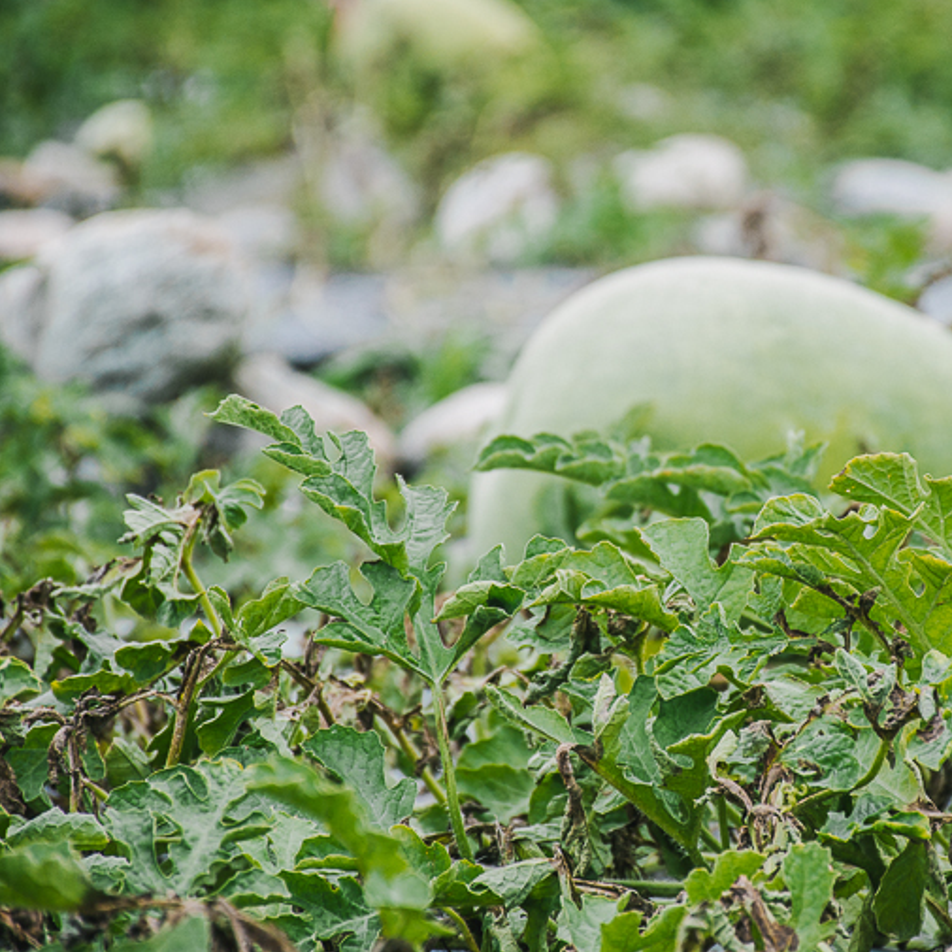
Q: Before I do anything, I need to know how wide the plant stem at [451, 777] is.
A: 0.4 centimetres
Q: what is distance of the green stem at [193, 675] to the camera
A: 72.3 centimetres
